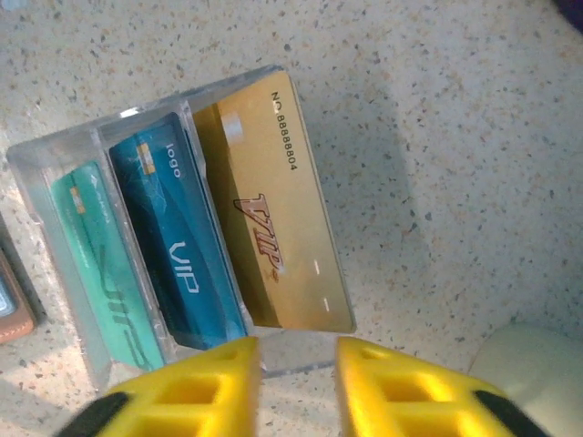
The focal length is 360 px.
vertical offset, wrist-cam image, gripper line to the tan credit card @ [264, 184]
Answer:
3.1 cm up.
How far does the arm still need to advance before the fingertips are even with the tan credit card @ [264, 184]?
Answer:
4.5 cm.
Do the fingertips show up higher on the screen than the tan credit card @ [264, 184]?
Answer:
No.
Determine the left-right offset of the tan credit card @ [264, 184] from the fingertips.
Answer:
1.1 cm to the left.
